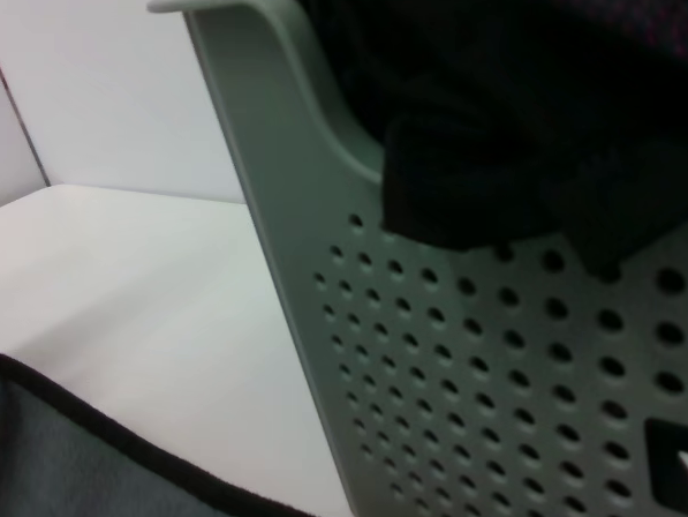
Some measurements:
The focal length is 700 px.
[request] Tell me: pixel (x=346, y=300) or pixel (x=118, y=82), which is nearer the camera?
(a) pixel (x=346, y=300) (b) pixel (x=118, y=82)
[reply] (a) pixel (x=346, y=300)
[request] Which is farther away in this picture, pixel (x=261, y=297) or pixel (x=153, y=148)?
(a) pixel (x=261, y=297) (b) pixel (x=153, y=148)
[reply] (b) pixel (x=153, y=148)
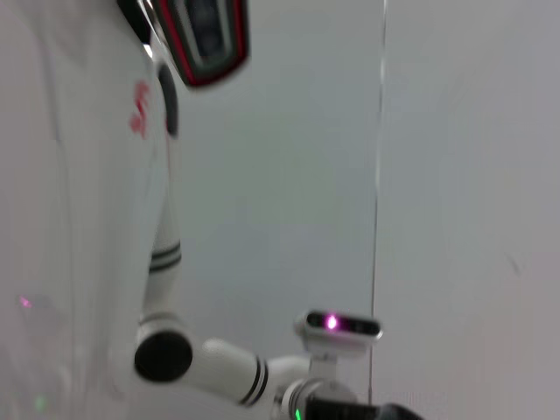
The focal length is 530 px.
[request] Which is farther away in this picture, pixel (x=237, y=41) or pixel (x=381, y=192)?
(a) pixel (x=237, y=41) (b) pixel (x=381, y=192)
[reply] (b) pixel (x=381, y=192)
